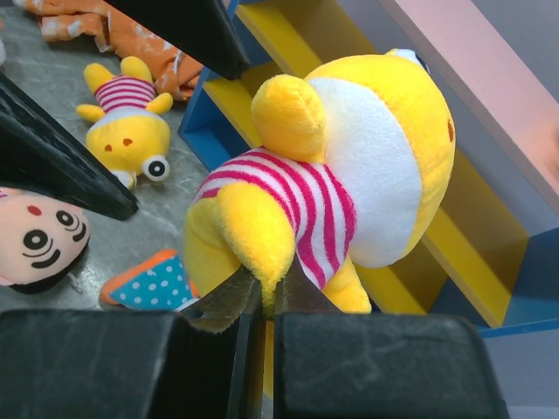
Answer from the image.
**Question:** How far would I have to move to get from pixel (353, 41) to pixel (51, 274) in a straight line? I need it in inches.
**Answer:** 19.6 in

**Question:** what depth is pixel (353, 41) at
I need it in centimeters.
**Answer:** 50.2 cm

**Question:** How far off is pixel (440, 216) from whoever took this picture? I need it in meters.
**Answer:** 0.423 m

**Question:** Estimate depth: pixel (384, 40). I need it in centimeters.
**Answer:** 58.6 cm

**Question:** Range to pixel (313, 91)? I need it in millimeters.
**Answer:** 137 mm

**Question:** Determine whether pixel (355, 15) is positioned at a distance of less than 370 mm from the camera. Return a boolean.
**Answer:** False

